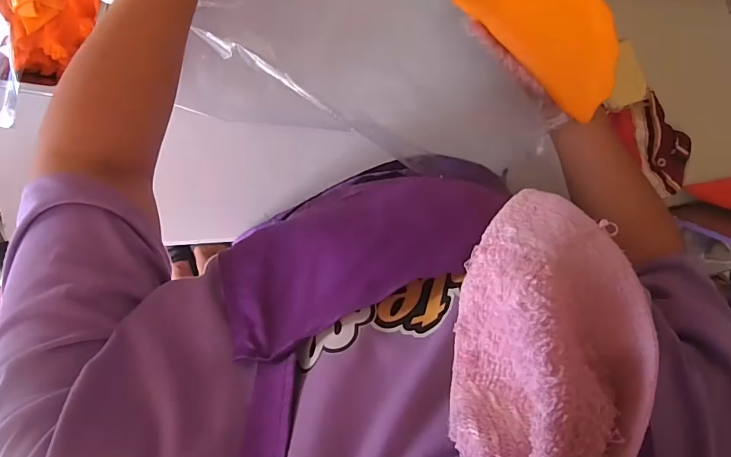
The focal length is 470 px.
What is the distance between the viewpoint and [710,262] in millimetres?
1189

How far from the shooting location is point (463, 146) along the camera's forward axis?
0.505 meters

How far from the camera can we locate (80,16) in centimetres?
38.1

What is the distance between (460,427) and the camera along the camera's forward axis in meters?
0.128

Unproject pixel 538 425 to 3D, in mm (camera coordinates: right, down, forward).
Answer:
(44, 51, 105)

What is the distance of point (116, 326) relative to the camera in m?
0.204

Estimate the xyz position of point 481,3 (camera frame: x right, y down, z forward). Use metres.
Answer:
(0.119, -0.219, 0.415)

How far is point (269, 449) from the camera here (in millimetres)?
164

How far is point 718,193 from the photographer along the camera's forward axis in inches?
37.19

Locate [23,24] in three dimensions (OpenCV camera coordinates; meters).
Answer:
(-0.351, -0.200, 0.350)

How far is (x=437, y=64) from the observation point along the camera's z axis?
512 mm

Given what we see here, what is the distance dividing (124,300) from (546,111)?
395mm

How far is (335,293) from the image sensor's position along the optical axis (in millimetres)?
207
